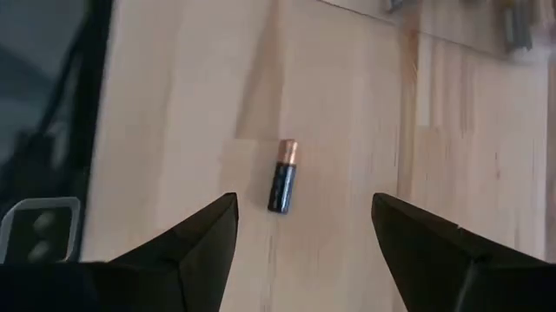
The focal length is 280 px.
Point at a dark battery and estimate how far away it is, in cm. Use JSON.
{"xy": [287, 165], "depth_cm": 19.1}
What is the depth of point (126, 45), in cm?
21.2
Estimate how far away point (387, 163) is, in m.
0.194
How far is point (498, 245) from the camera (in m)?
0.065
